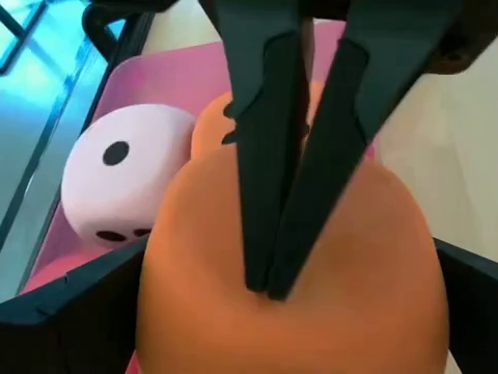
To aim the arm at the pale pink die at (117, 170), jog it 3 inches left and 0 inches up.
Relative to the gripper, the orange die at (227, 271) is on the left.
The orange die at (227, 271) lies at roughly 3 inches from the camera.
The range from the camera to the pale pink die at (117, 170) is 7 inches.
